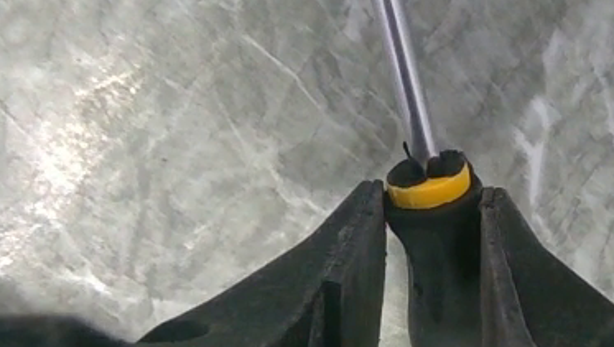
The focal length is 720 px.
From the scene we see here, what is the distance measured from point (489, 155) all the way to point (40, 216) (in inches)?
3.79

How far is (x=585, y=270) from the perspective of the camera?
0.569 feet

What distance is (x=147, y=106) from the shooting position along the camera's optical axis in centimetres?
15.5

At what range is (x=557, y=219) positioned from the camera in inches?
6.59

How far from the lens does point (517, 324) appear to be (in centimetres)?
7.6

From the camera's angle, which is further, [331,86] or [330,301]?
[331,86]

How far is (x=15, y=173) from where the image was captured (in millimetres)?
160

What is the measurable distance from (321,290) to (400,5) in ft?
0.207

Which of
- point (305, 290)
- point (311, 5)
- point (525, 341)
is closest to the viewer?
point (525, 341)

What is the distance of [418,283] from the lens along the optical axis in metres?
0.145

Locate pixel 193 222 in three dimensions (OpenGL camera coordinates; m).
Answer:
(-0.023, -0.010, -0.165)

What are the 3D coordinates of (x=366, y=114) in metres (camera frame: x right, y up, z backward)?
(0.013, 0.013, -0.156)

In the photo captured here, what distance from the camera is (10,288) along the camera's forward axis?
0.557 feet

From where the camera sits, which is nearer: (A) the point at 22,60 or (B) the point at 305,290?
(B) the point at 305,290

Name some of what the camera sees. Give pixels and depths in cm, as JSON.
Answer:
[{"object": "screwdriver", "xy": [415, 115], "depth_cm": 13.8}]

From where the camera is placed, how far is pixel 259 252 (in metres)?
0.168

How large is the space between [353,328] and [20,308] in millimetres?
94
